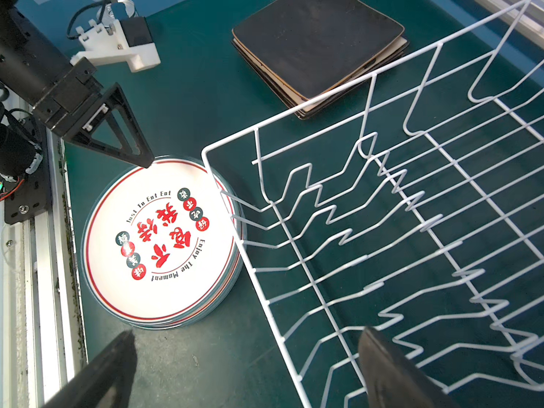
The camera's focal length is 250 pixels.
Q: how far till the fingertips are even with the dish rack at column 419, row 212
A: Approximately 199 millimetres.
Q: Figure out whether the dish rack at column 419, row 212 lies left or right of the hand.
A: My answer: right.
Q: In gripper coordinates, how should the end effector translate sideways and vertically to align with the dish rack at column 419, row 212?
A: Move the gripper 220 millimetres to the right and 62 millimetres down.
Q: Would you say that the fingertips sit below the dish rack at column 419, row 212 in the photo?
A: Yes.
